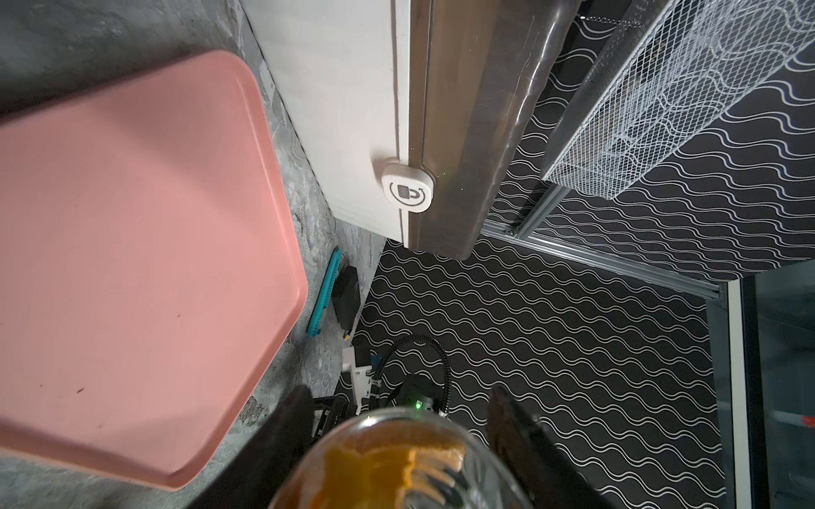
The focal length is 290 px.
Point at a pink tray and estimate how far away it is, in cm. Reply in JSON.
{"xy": [154, 287], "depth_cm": 19.2}
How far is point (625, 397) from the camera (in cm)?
73.7
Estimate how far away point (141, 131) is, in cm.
15.9
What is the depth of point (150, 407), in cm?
21.6
